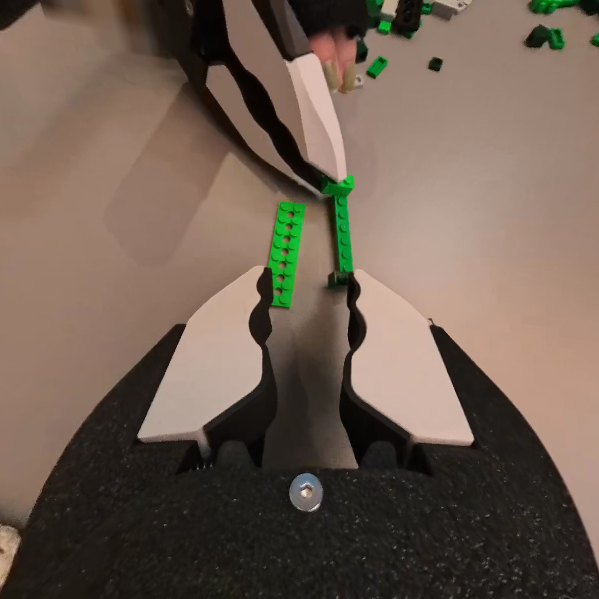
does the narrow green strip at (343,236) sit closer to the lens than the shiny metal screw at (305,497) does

No

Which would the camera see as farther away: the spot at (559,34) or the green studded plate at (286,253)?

The spot at (559,34), I'd say.

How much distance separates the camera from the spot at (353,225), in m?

About 0.174 metres from the camera.

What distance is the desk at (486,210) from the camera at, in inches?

Somewhere near 6.8 inches.

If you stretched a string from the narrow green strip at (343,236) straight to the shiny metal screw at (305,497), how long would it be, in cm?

Around 13.6 centimetres.

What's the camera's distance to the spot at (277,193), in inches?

I'd say 7.0 inches.

